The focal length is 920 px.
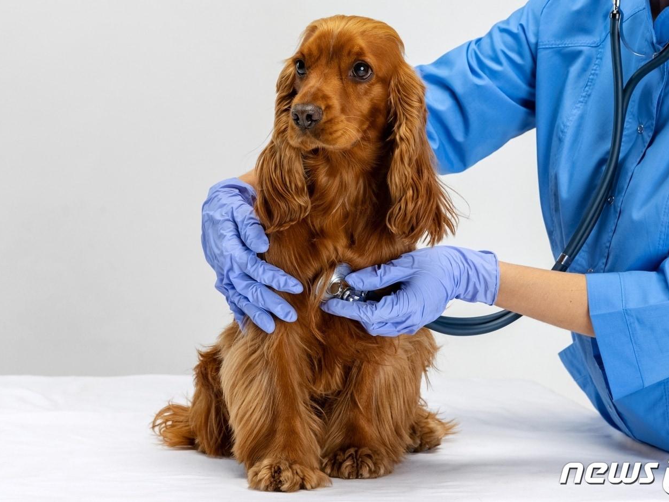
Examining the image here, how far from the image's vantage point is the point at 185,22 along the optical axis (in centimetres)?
459

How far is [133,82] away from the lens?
4.64m

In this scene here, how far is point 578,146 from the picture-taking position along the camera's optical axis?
2.91 metres

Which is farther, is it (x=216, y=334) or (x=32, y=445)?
(x=216, y=334)

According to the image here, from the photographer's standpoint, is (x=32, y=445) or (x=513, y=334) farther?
(x=513, y=334)

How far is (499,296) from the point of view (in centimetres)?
256

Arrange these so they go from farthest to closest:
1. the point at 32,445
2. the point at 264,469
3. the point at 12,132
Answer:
the point at 12,132 → the point at 32,445 → the point at 264,469

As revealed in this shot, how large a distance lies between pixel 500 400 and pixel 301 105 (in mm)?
1794

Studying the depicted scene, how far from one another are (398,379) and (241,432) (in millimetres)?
464

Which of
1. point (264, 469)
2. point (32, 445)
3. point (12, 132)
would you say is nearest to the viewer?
point (264, 469)

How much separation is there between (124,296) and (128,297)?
0.06ft

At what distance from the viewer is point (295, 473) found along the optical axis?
7.63ft

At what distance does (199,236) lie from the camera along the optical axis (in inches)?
186

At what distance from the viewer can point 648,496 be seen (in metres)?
2.28

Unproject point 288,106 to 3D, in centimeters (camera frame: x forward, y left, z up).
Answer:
(246, 12, 39)

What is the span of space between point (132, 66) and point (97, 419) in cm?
215

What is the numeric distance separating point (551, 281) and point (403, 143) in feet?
1.88

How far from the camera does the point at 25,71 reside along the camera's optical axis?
4635 millimetres

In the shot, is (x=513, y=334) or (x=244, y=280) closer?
(x=244, y=280)

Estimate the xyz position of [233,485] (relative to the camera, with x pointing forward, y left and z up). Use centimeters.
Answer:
(238, 26, -61)

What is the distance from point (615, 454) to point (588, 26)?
1.39 metres

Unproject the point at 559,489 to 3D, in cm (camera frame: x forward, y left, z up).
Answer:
(233, -57, -61)

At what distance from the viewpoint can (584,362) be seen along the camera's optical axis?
3.01m
